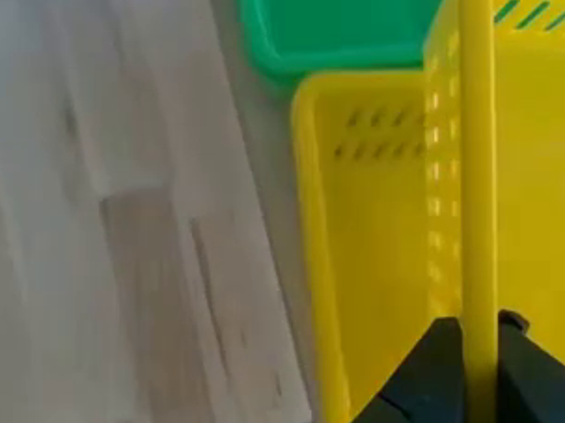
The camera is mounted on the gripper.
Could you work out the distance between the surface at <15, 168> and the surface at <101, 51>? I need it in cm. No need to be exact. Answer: 8 cm
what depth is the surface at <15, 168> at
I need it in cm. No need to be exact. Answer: 35 cm
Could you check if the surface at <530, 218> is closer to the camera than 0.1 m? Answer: No
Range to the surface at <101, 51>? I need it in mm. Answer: 367 mm
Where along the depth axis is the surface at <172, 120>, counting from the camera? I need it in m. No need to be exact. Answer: 0.37 m
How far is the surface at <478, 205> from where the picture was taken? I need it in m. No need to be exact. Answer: 0.09 m
